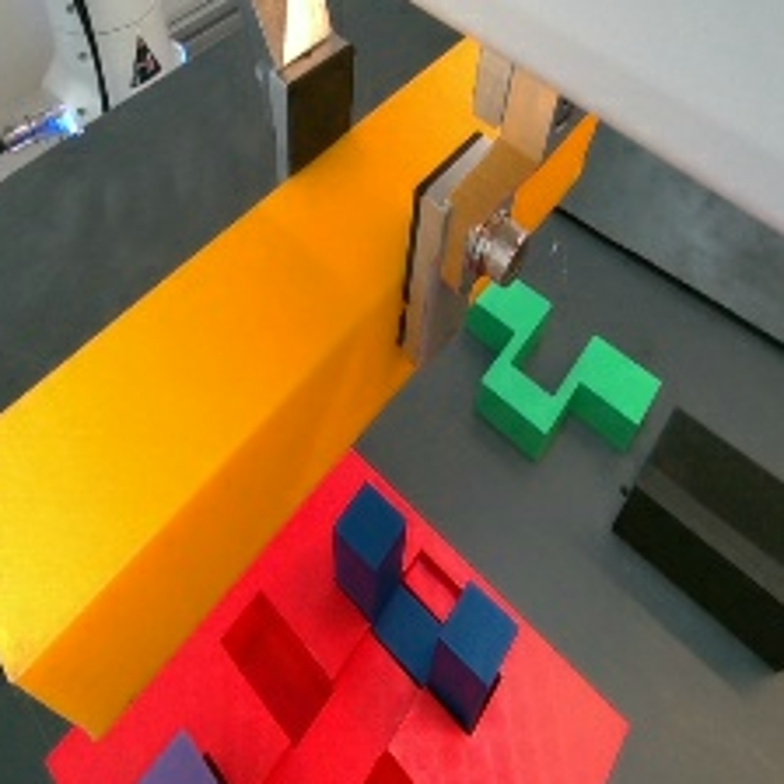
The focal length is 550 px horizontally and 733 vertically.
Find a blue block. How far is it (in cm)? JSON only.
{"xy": [477, 638], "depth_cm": 27.1}
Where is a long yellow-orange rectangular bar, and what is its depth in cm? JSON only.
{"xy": [96, 523], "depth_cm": 10.7}
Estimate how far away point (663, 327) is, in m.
0.52
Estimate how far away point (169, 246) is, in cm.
44.1
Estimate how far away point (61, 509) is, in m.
0.11
